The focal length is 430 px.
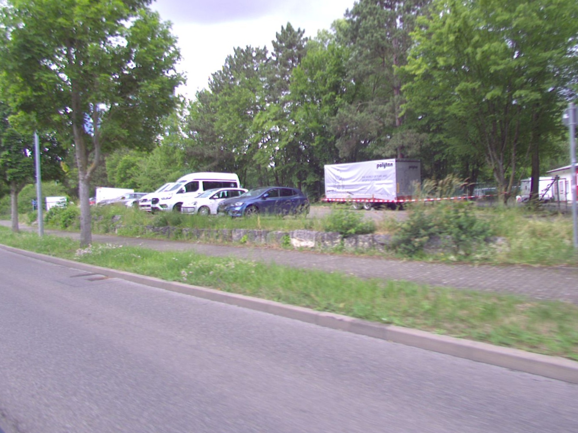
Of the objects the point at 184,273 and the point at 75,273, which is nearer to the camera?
the point at 184,273

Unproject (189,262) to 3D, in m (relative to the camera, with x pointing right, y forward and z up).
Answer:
(-2.18, 9.68, -0.99)

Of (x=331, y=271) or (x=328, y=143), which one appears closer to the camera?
(x=331, y=271)

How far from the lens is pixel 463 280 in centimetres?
687

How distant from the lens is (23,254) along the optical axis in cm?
1725

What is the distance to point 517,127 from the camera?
68.0 ft

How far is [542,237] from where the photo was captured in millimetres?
8896

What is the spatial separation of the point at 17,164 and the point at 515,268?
25.8 metres

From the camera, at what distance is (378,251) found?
1016cm

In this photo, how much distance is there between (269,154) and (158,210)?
14.9m

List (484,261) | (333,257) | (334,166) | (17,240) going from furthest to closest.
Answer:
(334,166)
(17,240)
(333,257)
(484,261)

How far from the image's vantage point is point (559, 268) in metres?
7.27

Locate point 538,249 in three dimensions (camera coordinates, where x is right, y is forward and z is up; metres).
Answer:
(4.78, 7.93, -0.61)

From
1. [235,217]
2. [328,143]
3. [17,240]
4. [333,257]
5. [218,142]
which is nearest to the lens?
[333,257]

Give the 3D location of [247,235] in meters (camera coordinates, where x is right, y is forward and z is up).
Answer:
(-1.34, 14.14, -0.61)

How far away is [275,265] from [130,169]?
65612mm

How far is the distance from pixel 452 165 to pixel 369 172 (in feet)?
18.7

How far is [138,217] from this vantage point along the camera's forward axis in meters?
22.5

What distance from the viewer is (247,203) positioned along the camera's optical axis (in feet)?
57.1

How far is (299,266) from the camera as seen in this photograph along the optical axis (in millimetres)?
9246

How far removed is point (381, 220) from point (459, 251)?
2.63m

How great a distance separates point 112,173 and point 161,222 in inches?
2297
